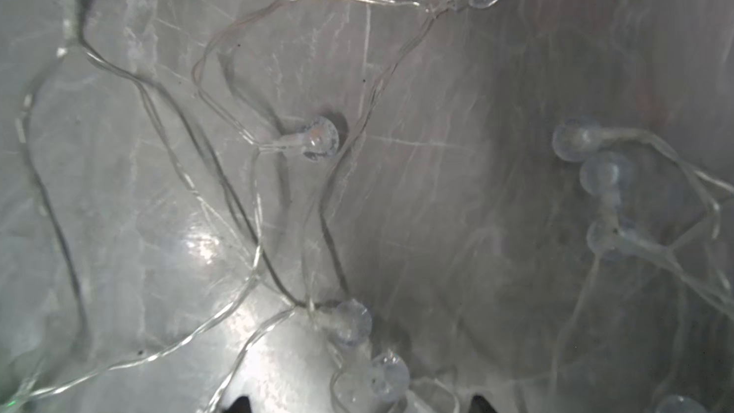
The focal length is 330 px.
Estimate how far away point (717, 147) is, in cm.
13.7
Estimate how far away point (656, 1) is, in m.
0.136
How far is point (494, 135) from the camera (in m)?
0.137
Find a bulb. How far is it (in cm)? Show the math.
Location: (386, 374)
Edges: (376, 356), (400, 398)
Span in the image = √((400 - 376)² + (398 - 356)²) = 48 px
True span ≈ 1.9 cm
Distance from the camera = focal length · true span / span in the image = 330 · 1.9 / 48 = 13.1 cm
